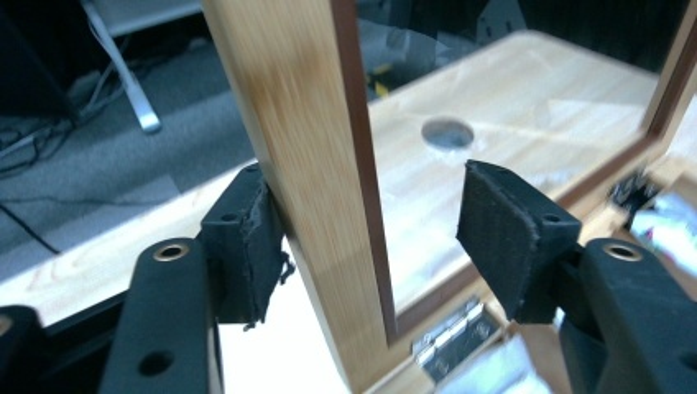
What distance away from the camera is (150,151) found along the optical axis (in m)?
1.35

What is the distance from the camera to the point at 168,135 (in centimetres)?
141.6

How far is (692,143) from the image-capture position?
0.32 m

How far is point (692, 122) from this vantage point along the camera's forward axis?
1.125 feet

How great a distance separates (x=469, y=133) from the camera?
0.35 meters

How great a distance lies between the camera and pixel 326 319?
10.8 centimetres

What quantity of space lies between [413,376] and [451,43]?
147.5 cm

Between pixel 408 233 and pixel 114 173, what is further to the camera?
pixel 114 173

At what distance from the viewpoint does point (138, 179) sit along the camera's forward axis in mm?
1260

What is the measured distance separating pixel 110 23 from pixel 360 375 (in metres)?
1.79

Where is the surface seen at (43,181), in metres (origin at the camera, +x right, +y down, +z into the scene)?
(-1.088, -0.057, 1.263)

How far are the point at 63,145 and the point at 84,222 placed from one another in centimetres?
47.9

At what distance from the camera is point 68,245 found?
1082 millimetres

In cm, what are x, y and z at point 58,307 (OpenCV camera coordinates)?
(-19.5, 7.5, 23.8)

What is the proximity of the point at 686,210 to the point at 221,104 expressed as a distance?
1.59 meters

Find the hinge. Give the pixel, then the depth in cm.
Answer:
[449, 332], 14.6 cm

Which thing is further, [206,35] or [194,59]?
[206,35]

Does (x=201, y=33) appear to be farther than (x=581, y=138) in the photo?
Yes
